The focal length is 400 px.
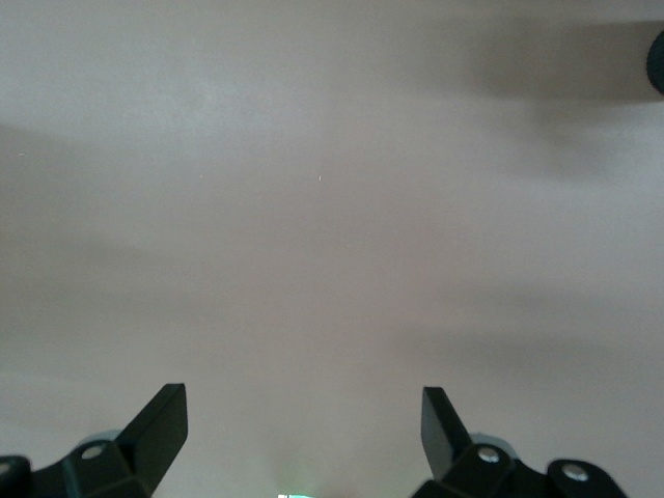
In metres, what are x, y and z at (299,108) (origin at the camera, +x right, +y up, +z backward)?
(-0.049, 0.196, -0.552)

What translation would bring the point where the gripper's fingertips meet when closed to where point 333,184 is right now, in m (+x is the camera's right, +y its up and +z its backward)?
(0.009, 0.154, -0.404)

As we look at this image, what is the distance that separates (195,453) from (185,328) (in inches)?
8.92

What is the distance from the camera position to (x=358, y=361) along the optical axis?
24.30 inches

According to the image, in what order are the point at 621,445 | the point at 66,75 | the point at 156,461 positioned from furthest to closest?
1. the point at 621,445
2. the point at 66,75
3. the point at 156,461

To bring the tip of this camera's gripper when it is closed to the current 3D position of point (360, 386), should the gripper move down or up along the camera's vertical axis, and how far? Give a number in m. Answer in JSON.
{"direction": "down", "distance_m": 0.152}

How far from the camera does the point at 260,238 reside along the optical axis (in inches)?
23.31

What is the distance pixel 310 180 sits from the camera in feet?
1.868

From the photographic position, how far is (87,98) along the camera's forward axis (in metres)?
0.574

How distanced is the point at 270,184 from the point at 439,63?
0.918 ft

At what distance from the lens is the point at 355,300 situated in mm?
598

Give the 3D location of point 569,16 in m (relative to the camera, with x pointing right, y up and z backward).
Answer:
(0.296, 0.297, -0.503)

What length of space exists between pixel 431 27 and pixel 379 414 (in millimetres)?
563

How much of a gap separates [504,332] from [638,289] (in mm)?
192

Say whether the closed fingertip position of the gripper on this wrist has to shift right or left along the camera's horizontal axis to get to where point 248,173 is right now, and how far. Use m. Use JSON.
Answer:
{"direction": "left", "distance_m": 0.113}

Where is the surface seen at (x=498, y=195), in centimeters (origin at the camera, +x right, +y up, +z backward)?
(22.6, 7.6, -55.2)

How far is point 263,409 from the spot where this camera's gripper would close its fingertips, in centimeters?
53.3

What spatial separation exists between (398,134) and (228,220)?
10.73 inches

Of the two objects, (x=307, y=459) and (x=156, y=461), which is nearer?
(x=156, y=461)

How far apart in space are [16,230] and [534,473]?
2.506ft

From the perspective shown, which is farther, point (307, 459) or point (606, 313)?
point (307, 459)

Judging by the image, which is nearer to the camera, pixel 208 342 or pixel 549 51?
pixel 549 51

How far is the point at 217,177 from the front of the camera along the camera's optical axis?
0.580 m

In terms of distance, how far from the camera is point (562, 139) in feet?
1.743

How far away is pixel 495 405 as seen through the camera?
612 millimetres

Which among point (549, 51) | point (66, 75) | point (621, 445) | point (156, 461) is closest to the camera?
point (156, 461)

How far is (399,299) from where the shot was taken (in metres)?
0.592
